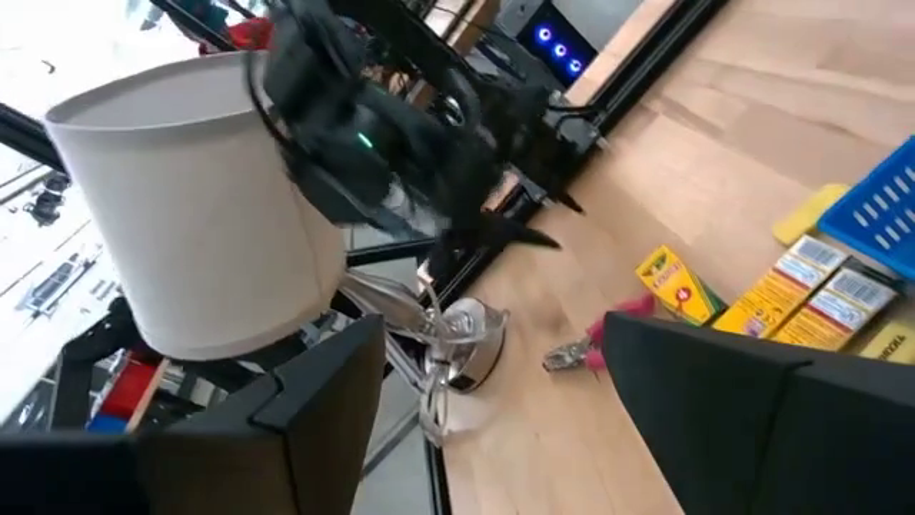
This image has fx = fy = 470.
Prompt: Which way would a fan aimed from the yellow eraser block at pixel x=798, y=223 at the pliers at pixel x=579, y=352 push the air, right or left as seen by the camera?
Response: left

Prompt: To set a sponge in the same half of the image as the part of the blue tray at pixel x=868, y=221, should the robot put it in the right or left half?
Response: right

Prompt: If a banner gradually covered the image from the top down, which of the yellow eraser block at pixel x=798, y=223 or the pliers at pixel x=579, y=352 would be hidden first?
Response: the yellow eraser block

